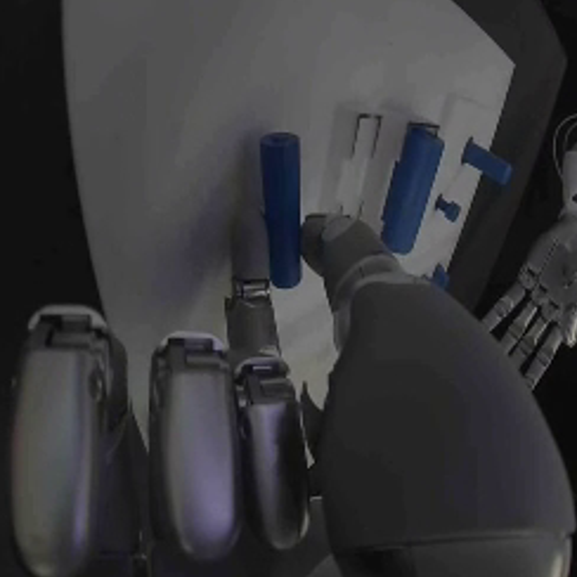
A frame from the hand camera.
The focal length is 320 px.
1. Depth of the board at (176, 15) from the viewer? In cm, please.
8.4 cm
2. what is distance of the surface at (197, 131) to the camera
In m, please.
0.107 m
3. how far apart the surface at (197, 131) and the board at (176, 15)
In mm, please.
33 mm
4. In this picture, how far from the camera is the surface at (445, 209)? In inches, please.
9.7 in
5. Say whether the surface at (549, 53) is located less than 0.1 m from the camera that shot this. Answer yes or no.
no
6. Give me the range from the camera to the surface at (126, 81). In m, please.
0.084 m
